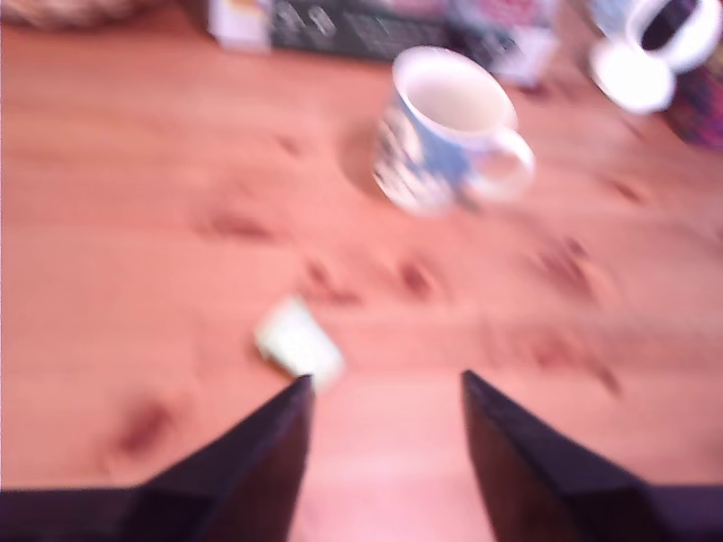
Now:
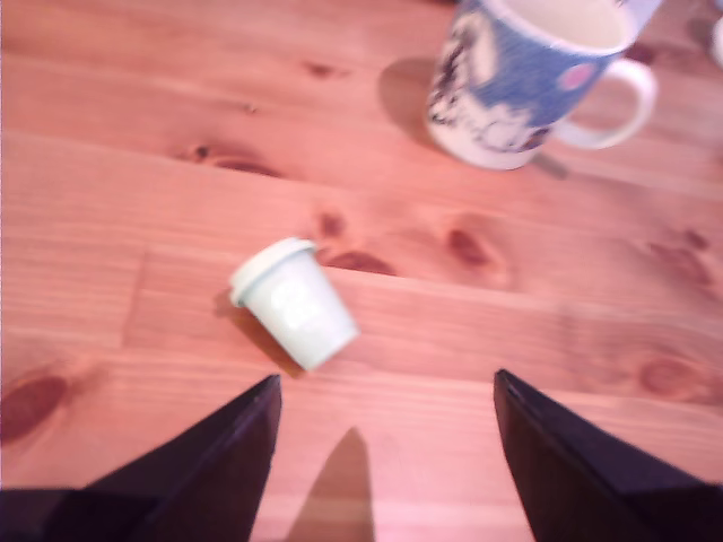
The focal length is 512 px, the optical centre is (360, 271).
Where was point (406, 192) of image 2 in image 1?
[366, 239]
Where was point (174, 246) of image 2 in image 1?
[210, 304]
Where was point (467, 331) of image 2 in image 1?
[418, 340]
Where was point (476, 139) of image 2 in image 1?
[410, 193]
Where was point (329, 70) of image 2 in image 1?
[295, 143]
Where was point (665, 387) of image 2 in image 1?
[553, 363]
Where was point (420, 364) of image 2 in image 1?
[389, 367]
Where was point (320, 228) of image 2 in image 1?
[310, 276]
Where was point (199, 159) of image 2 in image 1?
[214, 233]
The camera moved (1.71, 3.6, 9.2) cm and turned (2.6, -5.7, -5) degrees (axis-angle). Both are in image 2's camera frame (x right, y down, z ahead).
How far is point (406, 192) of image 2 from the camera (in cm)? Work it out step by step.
Same point in image 1: (366, 239)
Lens distortion: small
Without the rotation = (366, 239) rotated by (-2.6, 5.7, 5) degrees = (419, 265)
Disparity in y = 265 - 192 = 73 px
Pixels from centre = 265 - 271 = -6 px
Depth = (focal length * move down - pixels from centre * move ahead) / disparity = (512 * 3.6 - (-6) * 9.2) / 73 = (1843.2 - (-55.2)) / 73 = 1898.4 / 73 = 26.0 cm
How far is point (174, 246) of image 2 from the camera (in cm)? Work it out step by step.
Same point in image 1: (210, 304)
Lens distortion: small
Without the rotation = (210, 304) rotated by (-2.6, 5.7, 5) degrees = (260, 316)
Disparity in x = 260 - 174 = 86 px
Pixels from centre = 260 - 360 = -100 px
Depth = (focal length * move right - pixels from centre * move ahead) / disparity = (512 * 1.71 - (-100) * 9.2) / 86 = (875.52 - (-920)) / 86 = 1795.52 / 86 = 20.9 cm
